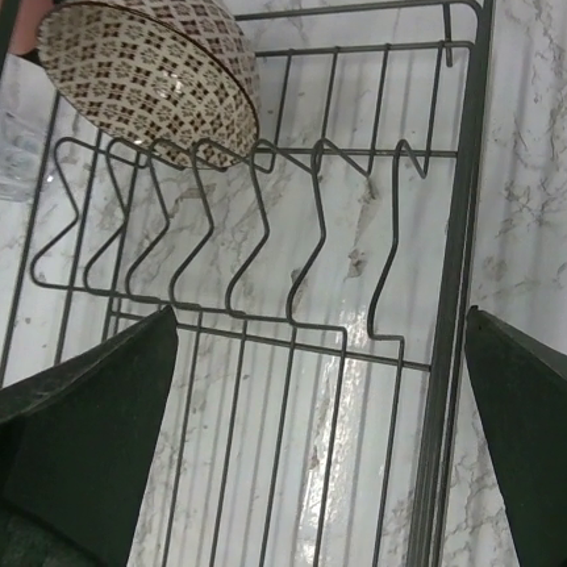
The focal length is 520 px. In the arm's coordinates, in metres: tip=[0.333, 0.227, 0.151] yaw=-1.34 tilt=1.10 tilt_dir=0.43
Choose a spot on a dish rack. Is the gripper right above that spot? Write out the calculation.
Dish rack: at (111, 271)
Going straight down, the gripper lands at: (417, 337)
Gap right in the image ≈ -0.213 m
Gap up in the image ≈ 0.049 m
Image right, in the arm's axes = (cos(yaw), sin(yaw)) = (cos(-1.34), sin(-1.34)) = (0.229, -0.973)
Image up, in the arm's axes = (-sin(yaw), cos(yaw)) = (0.973, 0.229)
Move = gap right * image right + gap up * image up = -0.213 * (0.229, -0.973) + 0.049 * (0.973, 0.229) = (-0.001, 0.218) m
New position = tip + move = (0.333, 0.227) + (-0.001, 0.218) = (0.332, 0.445) m
Length of the move = sqrt((-0.001)^2 + 0.218^2) = 0.218 m
Lined up (within 0.02 m)? 0.218 >= 0.02, so no
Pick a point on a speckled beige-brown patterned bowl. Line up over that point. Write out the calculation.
Speckled beige-brown patterned bowl: at (113, 41)
Going straight down, the gripper lands at: (417, 337)
Gap right in the image ≈ -0.127 m
Gap up in the image ≈ 0.146 m
Image right, in the arm's axes = (cos(yaw), sin(yaw)) = (cos(-1.34), sin(-1.34)) = (0.229, -0.973)
Image up, in the arm's axes = (-sin(yaw), cos(yaw)) = (0.973, 0.229)
Move = gap right * image right + gap up * image up = -0.127 * (0.229, -0.973) + 0.146 * (0.973, 0.229) = (0.113, 0.157) m
New position = tip + move = (0.333, 0.227) + (0.113, 0.157) = (0.446, 0.384) m
Length of the move = sqrt(0.113^2 + 0.157^2) = 0.193 m
Lined up already (within 0.02 m)? 0.193 >= 0.02, so no
